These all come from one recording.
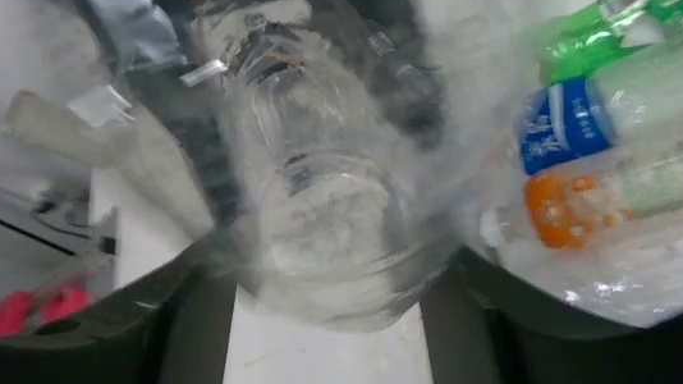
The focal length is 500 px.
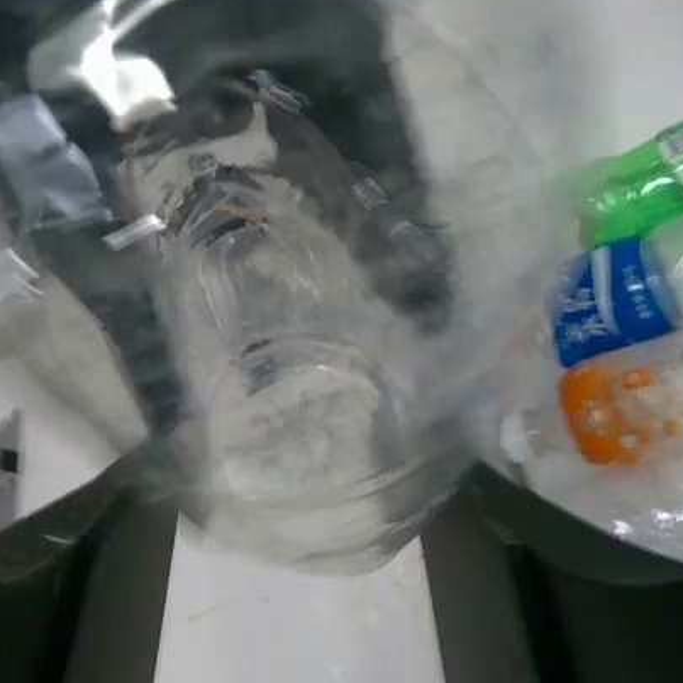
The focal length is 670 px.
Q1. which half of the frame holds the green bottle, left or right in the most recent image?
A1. right

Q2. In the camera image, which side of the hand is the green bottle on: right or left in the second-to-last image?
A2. right

